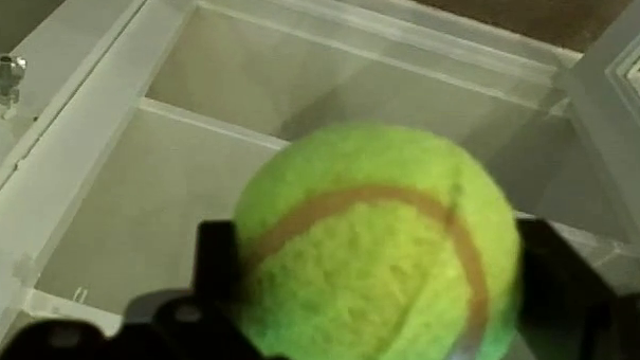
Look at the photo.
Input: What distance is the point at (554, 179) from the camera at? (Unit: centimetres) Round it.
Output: Around 99 cm.
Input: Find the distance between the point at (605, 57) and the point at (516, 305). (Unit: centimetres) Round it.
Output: Around 83 cm.
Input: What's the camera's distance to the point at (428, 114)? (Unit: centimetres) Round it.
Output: Around 100 cm.
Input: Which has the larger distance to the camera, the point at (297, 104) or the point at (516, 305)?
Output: The point at (297, 104).
